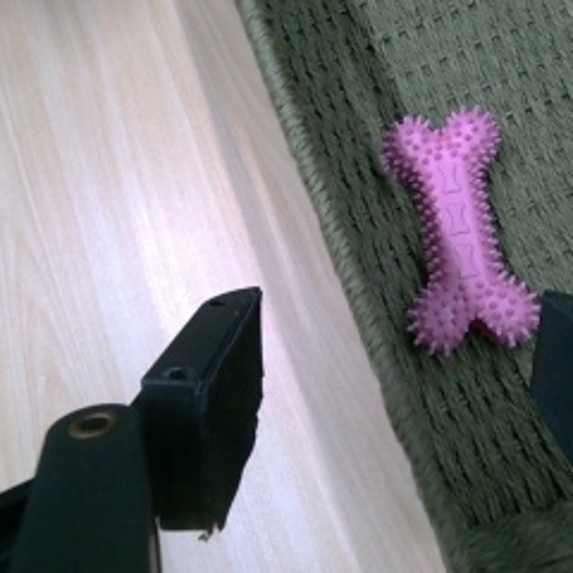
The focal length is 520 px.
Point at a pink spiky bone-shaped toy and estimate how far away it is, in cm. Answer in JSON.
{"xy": [461, 232], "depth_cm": 23.3}
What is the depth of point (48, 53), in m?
0.329
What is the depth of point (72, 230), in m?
0.299
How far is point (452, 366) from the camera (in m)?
0.248
